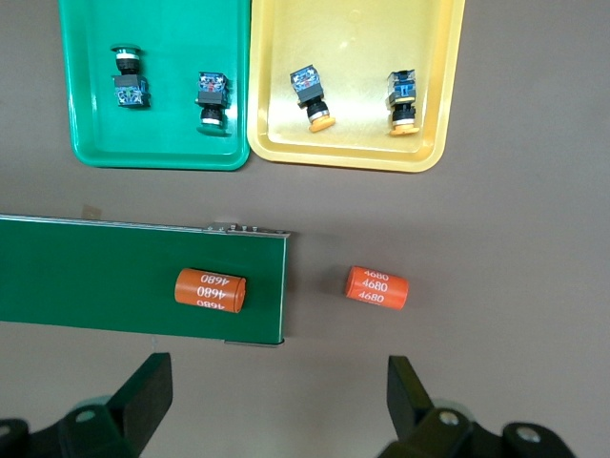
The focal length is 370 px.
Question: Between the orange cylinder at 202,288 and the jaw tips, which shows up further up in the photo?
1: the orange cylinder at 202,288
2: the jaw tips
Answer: 1

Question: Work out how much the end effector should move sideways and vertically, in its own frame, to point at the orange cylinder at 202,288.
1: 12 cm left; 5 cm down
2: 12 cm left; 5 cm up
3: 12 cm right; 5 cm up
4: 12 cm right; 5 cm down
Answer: 1

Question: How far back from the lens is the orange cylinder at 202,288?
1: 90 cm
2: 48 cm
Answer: 2

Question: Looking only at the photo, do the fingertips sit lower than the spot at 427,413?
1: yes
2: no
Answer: 2

